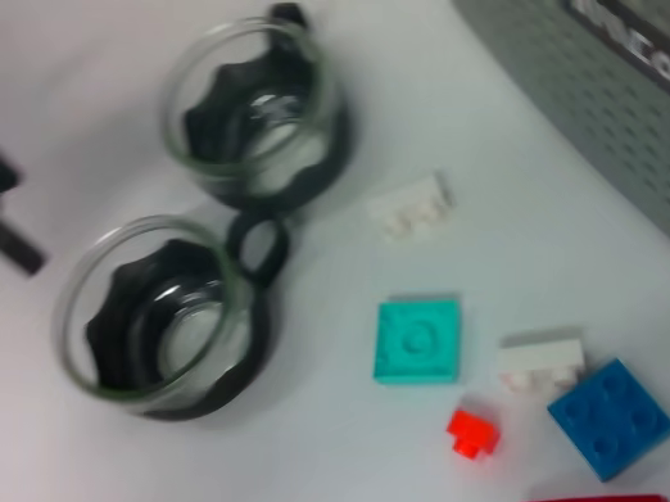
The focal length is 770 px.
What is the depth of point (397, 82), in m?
0.369
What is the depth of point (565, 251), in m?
0.317
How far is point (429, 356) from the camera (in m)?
0.305
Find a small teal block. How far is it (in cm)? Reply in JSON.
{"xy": [417, 337], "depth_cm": 31.0}
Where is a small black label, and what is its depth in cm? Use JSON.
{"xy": [623, 31], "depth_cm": 20.6}
